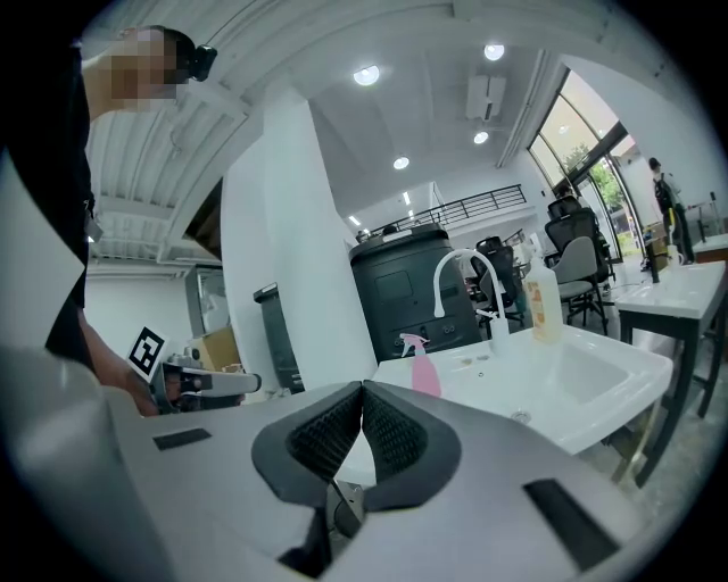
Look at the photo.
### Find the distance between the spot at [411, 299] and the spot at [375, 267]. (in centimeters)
22

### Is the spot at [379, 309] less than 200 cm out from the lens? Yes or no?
Yes

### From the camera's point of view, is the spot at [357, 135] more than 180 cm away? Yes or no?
Yes

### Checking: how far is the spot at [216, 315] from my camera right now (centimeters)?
161

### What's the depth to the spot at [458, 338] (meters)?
0.72

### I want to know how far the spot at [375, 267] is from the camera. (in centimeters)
79

